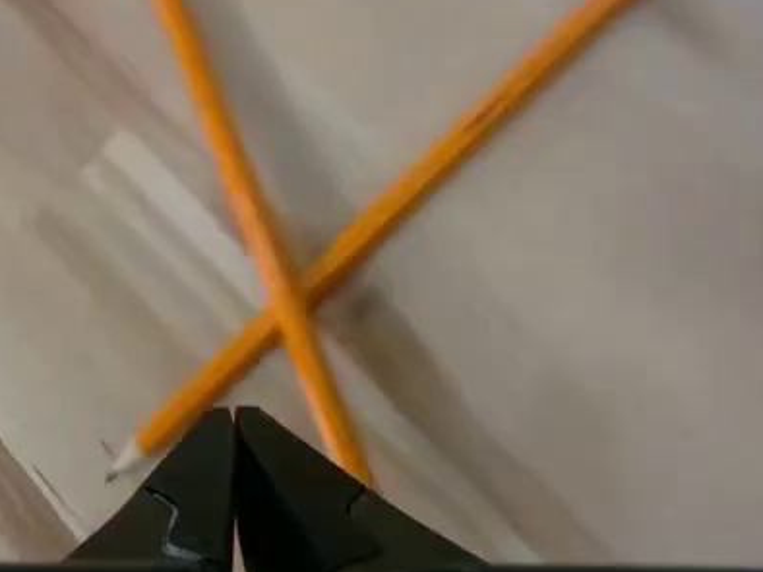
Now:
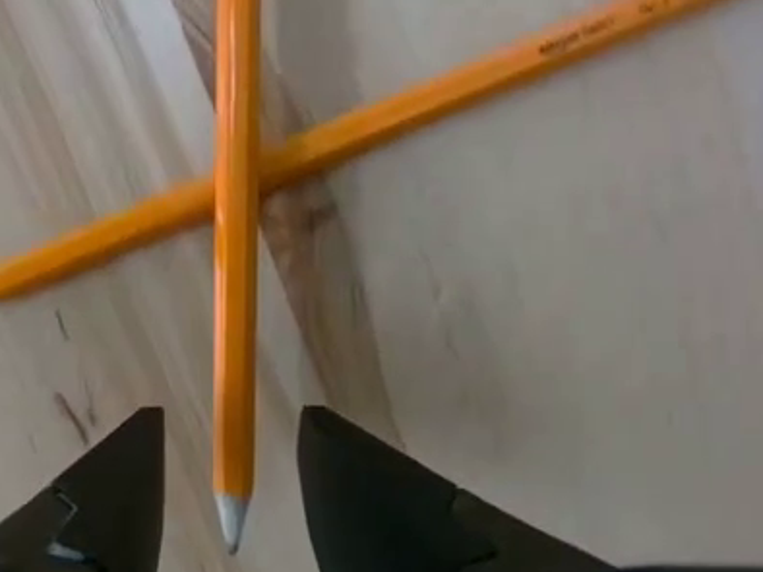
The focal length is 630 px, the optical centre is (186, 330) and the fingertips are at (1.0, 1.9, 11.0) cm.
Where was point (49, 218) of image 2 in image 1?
[167, 380]
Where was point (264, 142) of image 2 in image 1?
[298, 268]
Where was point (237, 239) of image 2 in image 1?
[303, 344]
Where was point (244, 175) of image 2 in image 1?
[291, 298]
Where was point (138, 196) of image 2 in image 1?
[222, 341]
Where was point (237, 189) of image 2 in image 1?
[289, 309]
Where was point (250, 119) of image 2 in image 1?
[279, 258]
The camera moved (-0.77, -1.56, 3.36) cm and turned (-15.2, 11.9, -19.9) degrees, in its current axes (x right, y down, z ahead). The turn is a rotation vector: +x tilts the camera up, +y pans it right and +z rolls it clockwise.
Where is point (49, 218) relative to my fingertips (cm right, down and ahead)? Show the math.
In image 1: (167, 380)
Lens distortion: small
With the camera's turn undone = (167, 380) rotated by (15.2, -11.9, 19.9) degrees = (47, 180)
Parallax in y = 180 - 218 = -38 px
Pixels from centre = 180 - 330 = -150 px
Depth = (focal length * move down - pixels from centre * move ahead) / parallax = (630 * (-1.56) - (-150) * 3.36) / (-38) = (-982.8 - (-504)) / (-38) = -478.8 / (-38) = 12.6 cm
Right of the camera = (x - centre x) * depth / focal length = (49 - 186) * 12.6 / 630 = -2.7 cm
Down from the camera = (y - centre y) * depth / focal length = (218 - 330) * 12.6 / 630 = -2.2 cm
From the fingertips = (right, down, depth) - fingertips = (-2.7, -2.2, 12.6) - (1.0, 1.9, 11.0) = (-3.7, -4.1, 1.6) cm
Would the fingertips close on that exact spot? no
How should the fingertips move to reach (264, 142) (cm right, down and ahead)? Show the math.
In image 1: (298, 268)
Lens distortion: small
With the camera's turn undone = (298, 268) rotated by (15.2, -11.9, 19.9) degrees = (215, 118)
Parallax in x = 215 - 264 = -49 px
Pixels from centre = 215 - 186 = 29 px
Depth = (focal length * move right - pixels from centre * move ahead) / parallax = (630 * (-0.77) - 29 * 3.36) / (-49) = (-485.1 - 97.44) / (-49) = -582.54 / (-49) = 11.9 cm
Right of the camera = (x - centre x) * depth / focal length = (264 - 186) * 11.9 / 630 = 1.5 cm
Down from the camera = (y - centre y) * depth / focal length = (142 - 330) * 11.9 / 630 = -3.6 cm
From the fingertips = (right, down, depth) - fingertips = (1.5, -3.6, 11.9) - (1.0, 1.9, 11.0) = (0.5, -5.5, 0.9) cm
Would the fingertips close on that exact spot? no
